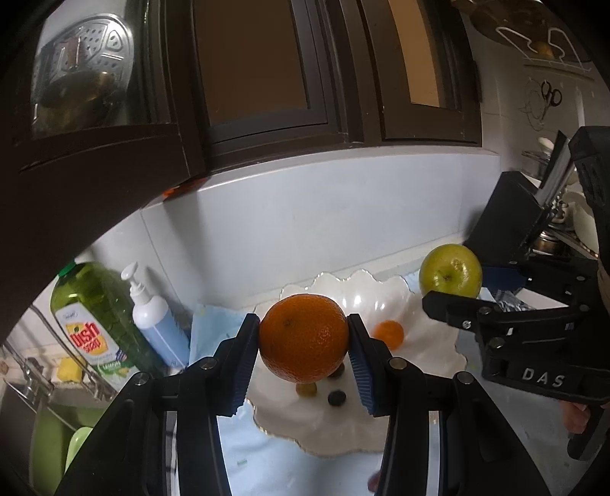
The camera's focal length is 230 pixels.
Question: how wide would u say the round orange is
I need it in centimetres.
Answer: 4.4

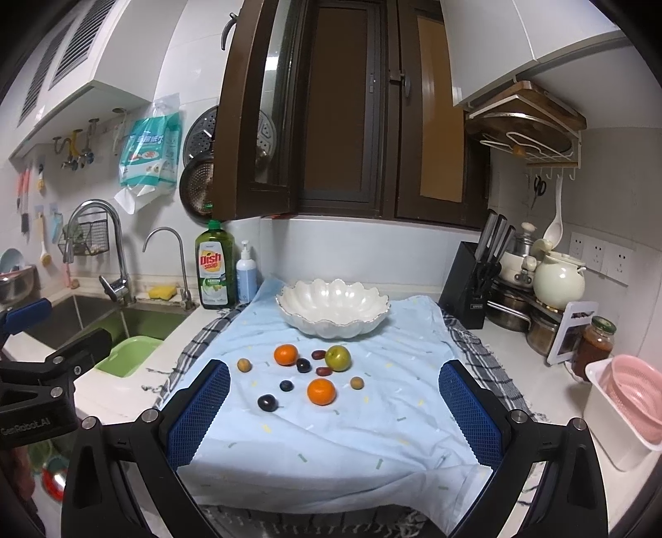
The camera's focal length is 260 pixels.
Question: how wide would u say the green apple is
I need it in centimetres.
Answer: 4.8

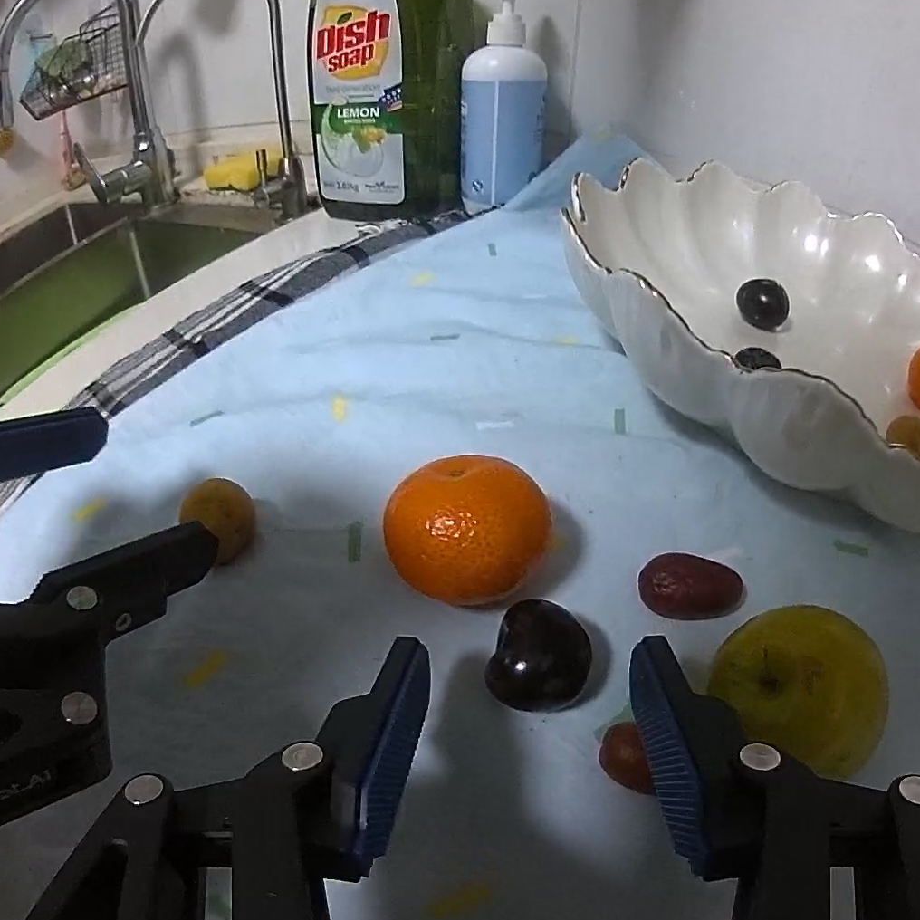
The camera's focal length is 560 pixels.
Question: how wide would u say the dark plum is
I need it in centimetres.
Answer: 2.4

